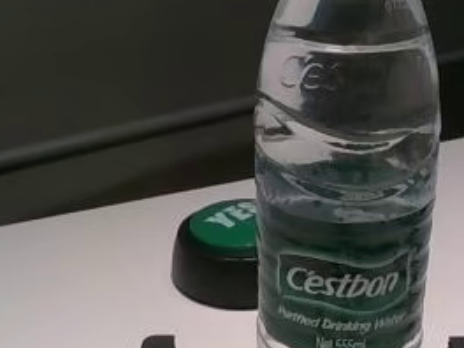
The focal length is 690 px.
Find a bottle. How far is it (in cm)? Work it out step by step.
Location: (345, 116)
Endpoints: (255, 170), (435, 170)
Apparent size = 435 - 255 = 180 px
True size: about 6.0 cm
Depth = focal length * true size / apparent size = 690 * 6.0 / 180 = 23.0 cm
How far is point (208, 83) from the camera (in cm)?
102.7
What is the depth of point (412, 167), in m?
0.222
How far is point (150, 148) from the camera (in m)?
1.016
